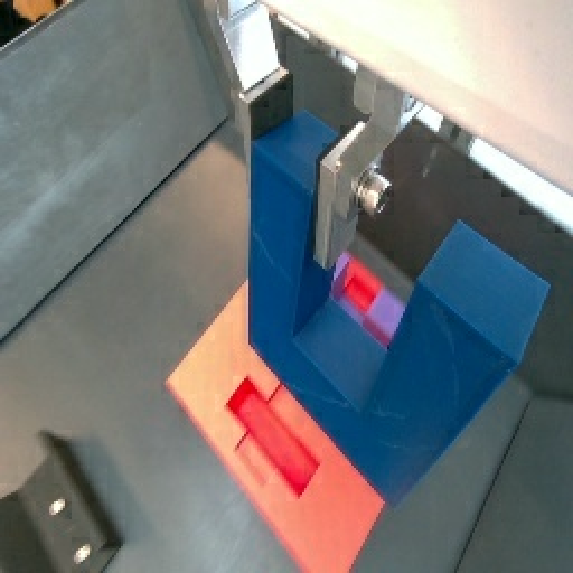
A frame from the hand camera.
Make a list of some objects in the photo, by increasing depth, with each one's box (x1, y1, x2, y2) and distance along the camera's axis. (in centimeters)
orange rectangular board: [168, 284, 385, 573]; 33.3 cm
purple block: [363, 289, 405, 347]; 34.4 cm
black metal bracket: [0, 432, 121, 573]; 37.7 cm

